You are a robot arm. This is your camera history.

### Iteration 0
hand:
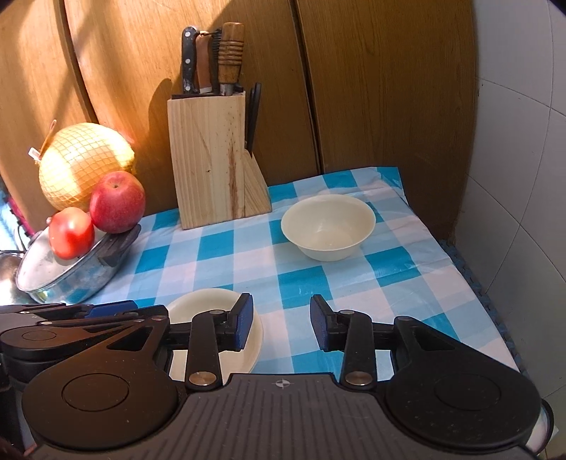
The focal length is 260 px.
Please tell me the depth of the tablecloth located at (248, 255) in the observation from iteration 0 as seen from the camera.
about 35.6 centimeters

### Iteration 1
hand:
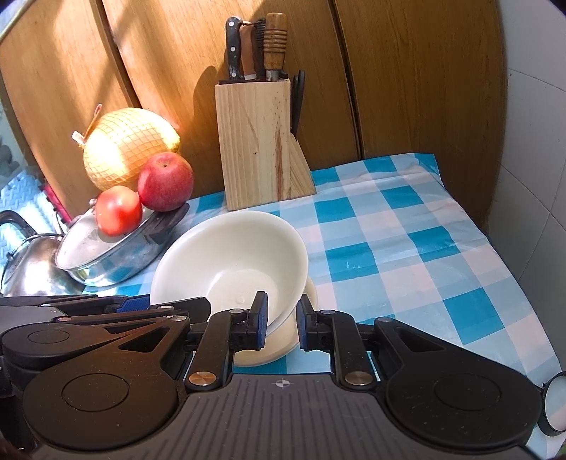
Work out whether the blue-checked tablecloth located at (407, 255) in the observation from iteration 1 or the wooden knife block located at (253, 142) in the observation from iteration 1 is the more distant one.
the wooden knife block
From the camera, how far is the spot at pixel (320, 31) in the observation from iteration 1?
about 32.7 centimeters

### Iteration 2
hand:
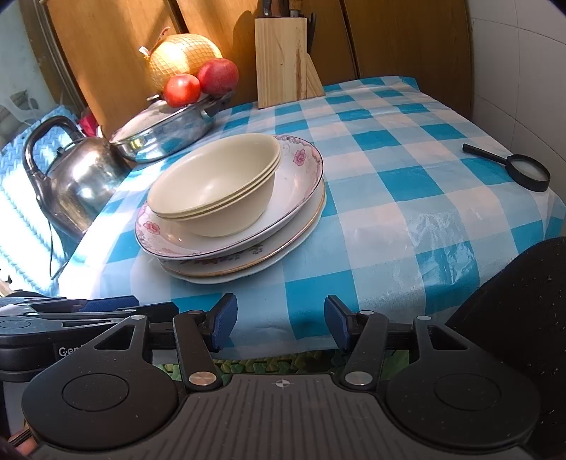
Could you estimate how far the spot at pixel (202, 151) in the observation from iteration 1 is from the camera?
about 46.4 centimeters
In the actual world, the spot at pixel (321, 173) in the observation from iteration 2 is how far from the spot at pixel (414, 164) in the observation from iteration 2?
about 14.3 centimeters
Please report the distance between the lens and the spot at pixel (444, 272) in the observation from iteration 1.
about 25.4 centimeters
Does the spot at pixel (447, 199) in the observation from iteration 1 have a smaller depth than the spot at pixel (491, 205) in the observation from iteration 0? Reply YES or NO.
YES
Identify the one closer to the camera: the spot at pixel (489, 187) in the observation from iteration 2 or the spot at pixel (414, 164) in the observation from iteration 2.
the spot at pixel (489, 187) in the observation from iteration 2
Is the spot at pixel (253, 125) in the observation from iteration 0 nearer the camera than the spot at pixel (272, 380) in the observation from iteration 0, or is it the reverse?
the spot at pixel (272, 380) in the observation from iteration 0
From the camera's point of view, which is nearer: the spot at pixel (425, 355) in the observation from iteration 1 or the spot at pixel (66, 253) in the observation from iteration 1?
the spot at pixel (425, 355) in the observation from iteration 1
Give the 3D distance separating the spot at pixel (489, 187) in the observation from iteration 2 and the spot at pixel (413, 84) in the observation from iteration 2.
about 48.2 centimeters
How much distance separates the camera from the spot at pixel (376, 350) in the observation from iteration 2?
about 6.8 centimeters
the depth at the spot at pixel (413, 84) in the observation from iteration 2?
about 52.8 centimeters
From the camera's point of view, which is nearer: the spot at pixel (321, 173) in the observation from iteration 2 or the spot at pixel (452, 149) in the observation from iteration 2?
the spot at pixel (321, 173) in the observation from iteration 2
